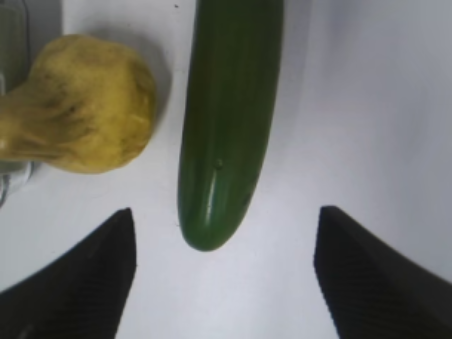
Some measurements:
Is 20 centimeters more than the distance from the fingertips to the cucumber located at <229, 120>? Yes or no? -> yes
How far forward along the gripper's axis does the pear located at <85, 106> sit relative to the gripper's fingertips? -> approximately 5.6 centimeters
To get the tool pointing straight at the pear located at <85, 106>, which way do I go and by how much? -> left by 6.2 centimeters and up by 2.8 centimeters
